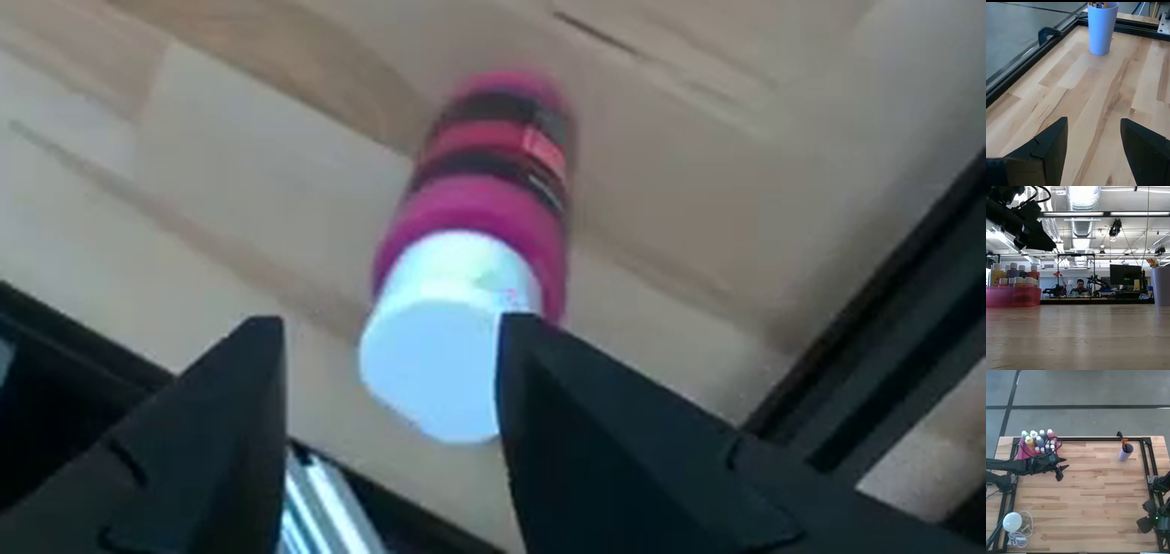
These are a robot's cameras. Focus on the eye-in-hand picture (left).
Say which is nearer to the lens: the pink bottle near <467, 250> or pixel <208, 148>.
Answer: The pink bottle near <467, 250>.
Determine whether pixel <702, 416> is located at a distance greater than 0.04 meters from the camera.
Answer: Yes.
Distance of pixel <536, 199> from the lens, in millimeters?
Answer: 175 millimeters.
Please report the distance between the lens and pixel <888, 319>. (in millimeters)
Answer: 235 millimeters.
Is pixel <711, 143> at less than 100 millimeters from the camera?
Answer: No.
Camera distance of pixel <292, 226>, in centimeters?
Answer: 25.5 centimeters.
